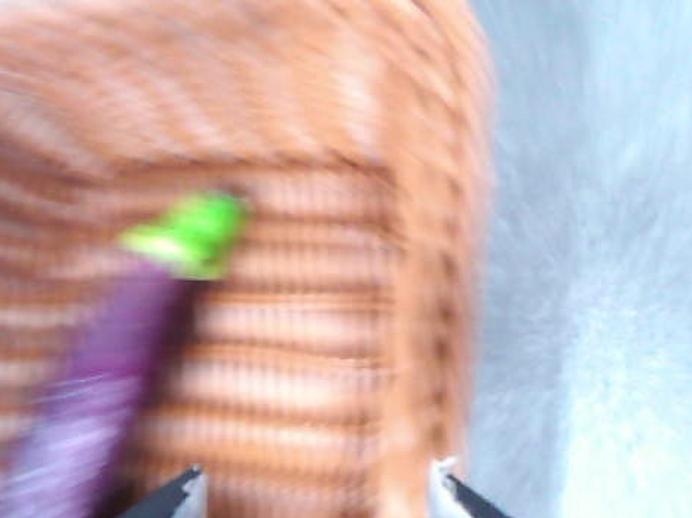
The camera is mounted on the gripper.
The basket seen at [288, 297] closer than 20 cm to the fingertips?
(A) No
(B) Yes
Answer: (B) Yes
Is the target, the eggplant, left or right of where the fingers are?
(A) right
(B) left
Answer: (B) left
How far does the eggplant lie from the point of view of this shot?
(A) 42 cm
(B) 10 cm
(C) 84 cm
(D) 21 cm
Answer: (D) 21 cm
